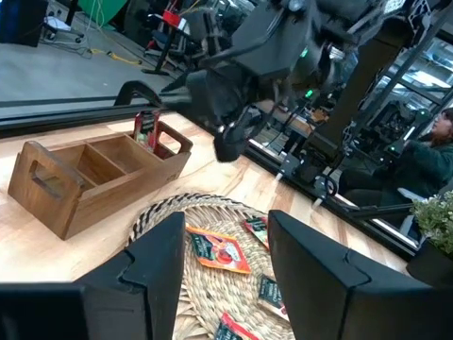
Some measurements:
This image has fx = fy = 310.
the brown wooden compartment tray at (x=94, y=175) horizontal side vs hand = Left
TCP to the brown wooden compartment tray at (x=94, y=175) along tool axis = 9.2 in
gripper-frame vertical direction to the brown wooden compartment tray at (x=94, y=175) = Down
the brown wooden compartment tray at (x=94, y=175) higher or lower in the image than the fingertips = Higher
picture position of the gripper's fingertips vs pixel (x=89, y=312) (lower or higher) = Higher
